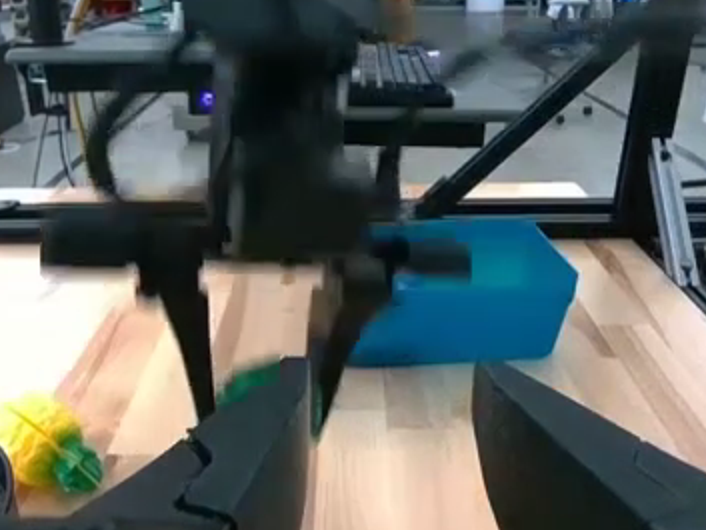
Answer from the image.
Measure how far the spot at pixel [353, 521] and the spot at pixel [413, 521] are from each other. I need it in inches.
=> 1.5 inches
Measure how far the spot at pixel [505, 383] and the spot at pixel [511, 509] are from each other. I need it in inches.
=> 0.7 inches
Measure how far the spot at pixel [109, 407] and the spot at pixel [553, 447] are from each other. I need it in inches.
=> 19.8 inches
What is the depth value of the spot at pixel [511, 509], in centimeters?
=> 8.9 centimeters
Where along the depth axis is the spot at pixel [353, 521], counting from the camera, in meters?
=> 0.415 meters
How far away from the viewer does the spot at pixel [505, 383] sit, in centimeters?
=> 9.4 centimeters
